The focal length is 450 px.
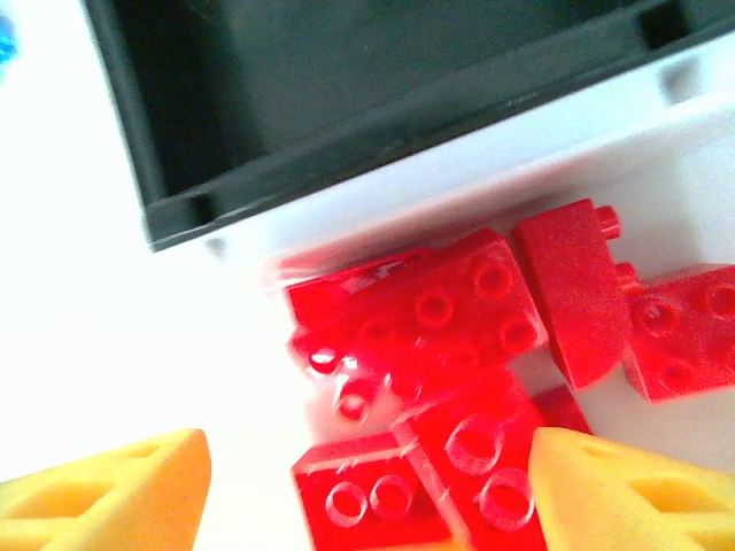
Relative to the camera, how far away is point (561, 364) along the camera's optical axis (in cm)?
12.3

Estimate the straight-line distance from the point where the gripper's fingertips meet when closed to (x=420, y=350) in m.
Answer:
0.03

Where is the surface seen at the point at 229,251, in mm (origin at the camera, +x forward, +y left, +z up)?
(95, 29, 6)

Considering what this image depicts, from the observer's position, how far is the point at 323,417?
6.91 inches

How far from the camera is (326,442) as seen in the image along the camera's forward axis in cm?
17.6

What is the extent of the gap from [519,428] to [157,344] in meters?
0.15

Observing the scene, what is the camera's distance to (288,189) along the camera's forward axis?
90 millimetres

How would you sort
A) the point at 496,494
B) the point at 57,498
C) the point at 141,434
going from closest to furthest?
1. the point at 57,498
2. the point at 496,494
3. the point at 141,434

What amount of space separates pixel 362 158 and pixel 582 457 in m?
0.07

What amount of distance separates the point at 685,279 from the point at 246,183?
116 mm

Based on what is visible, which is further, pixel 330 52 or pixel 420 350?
pixel 330 52

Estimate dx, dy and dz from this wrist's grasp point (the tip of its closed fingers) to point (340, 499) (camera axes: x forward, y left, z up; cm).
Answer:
(5.5, 1.0, -3.7)

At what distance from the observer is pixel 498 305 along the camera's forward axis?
116mm

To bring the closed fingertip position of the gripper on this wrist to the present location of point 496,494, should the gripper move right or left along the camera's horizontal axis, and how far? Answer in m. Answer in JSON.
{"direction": "right", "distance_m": 0.032}

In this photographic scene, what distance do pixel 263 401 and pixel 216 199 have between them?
110mm

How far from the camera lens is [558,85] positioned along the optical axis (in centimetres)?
7.7

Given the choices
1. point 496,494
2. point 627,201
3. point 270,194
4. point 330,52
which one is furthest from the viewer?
point 330,52

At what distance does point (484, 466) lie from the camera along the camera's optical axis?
0.377 feet

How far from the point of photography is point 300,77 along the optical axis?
0.558 ft

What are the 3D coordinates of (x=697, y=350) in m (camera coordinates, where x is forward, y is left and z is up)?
(0.120, -0.089, -0.019)

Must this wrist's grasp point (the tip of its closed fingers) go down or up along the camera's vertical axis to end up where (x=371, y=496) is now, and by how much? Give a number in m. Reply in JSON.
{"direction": "down", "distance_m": 0.035}

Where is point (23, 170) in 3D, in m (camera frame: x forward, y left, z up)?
(0.212, 0.163, 0.052)

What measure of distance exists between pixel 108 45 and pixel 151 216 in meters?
0.08

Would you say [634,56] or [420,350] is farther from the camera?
[420,350]

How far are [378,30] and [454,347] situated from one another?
117 mm

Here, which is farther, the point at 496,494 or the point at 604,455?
the point at 496,494

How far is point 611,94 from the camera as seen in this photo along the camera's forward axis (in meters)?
0.07
